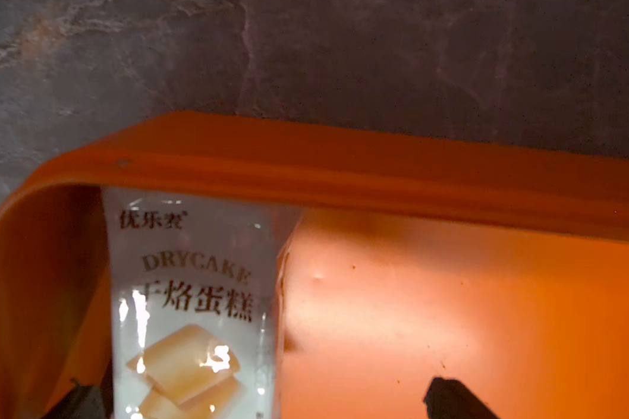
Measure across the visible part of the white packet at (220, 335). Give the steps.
Actual span ≈ 4.3 cm
Opposite edges: (112, 333), (282, 337)
Span in the image = √((282 − 112)² + (337 − 333)²) = 170 px
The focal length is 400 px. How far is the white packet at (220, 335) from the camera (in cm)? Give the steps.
Distance = focal length × actual span / span in the image = 400 × 4.3 / 170 = 10.1 cm
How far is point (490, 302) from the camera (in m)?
0.123
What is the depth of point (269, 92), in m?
0.116
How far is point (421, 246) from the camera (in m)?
0.121
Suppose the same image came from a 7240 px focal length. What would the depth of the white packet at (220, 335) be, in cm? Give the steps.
Distance = focal length × actual span / span in the image = 7240 × 4.3 / 170 = 183.1 cm
